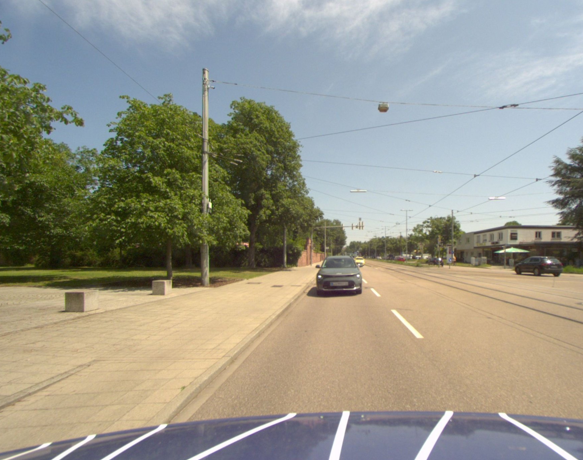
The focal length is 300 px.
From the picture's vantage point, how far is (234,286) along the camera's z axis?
1537 cm

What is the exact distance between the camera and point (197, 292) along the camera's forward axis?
44.4 feet

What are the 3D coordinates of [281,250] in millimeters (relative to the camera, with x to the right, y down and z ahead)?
(-783, 2282, 33405)

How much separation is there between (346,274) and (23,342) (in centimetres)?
855

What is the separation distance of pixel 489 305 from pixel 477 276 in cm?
1360

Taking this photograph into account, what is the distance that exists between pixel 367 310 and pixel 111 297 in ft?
30.7

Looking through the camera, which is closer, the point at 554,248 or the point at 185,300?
the point at 185,300

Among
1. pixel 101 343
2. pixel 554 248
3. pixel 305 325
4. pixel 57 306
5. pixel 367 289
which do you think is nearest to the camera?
pixel 101 343

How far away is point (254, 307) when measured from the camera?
966 cm

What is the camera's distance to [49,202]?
1847 centimetres

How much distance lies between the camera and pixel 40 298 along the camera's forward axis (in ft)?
38.8

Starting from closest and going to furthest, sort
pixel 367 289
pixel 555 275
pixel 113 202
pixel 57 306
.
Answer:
pixel 57 306
pixel 367 289
pixel 113 202
pixel 555 275

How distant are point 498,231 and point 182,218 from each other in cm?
5519

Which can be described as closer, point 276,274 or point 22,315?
point 22,315

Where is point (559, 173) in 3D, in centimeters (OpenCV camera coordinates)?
(3604, -786, 3607)

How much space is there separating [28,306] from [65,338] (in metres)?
4.98

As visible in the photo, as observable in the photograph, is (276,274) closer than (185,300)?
No

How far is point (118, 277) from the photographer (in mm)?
20253

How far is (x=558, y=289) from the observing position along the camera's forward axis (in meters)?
12.3

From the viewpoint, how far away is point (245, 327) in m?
7.04

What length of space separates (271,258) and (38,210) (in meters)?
18.3

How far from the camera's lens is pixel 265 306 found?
987 cm

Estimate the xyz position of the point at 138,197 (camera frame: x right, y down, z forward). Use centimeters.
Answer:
(-667, -138, 1556)
